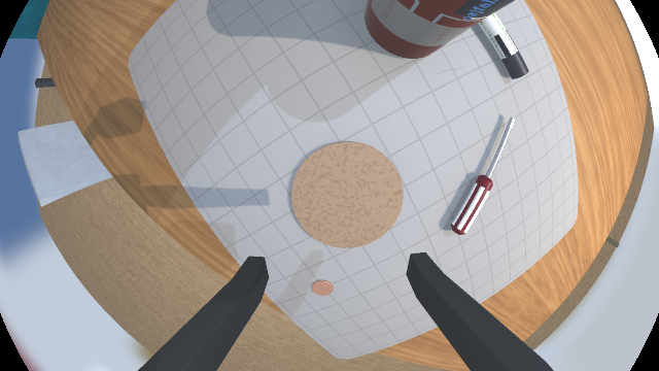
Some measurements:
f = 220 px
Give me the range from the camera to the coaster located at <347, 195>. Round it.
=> 18 centimeters
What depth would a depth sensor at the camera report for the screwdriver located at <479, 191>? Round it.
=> 16 centimeters
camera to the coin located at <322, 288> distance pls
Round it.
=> 21 centimeters
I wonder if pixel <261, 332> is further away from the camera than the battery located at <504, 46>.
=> yes
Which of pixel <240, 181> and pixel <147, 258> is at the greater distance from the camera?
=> pixel <147, 258>
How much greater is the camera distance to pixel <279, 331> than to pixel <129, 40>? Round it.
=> 131 centimeters
